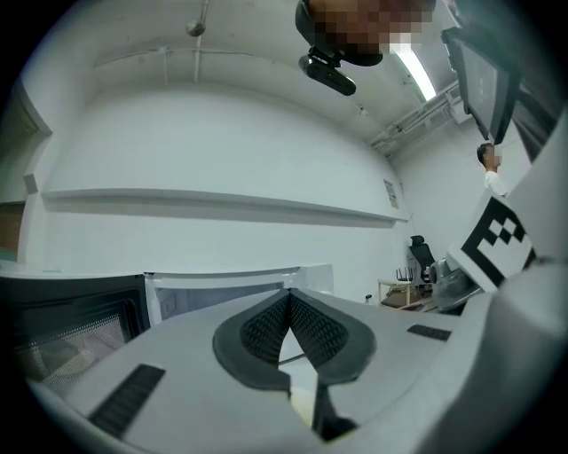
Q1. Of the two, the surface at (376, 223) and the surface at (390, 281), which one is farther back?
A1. Of the surface at (376, 223) and the surface at (390, 281), the camera is farther from the surface at (376, 223).

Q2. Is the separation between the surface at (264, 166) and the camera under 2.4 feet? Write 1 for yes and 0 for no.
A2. 0

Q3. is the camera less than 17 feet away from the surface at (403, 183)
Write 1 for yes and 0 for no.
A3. 1

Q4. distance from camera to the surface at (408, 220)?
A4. The camera is separated from the surface at (408, 220) by 7.8 feet.

